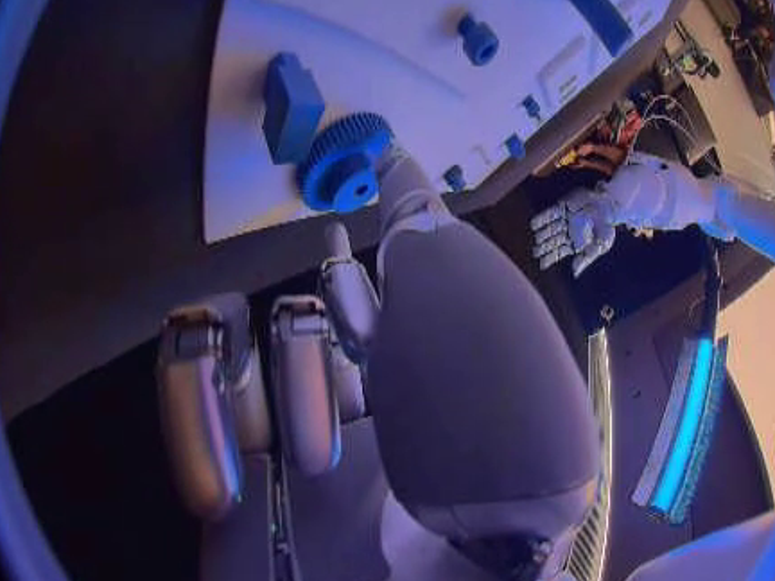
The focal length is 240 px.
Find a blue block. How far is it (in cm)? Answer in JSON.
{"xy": [287, 103], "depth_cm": 5.7}
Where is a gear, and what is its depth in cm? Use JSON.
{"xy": [347, 164], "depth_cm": 11.6}
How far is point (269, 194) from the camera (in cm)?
12.0
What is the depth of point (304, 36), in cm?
6.0
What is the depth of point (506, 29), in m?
0.092
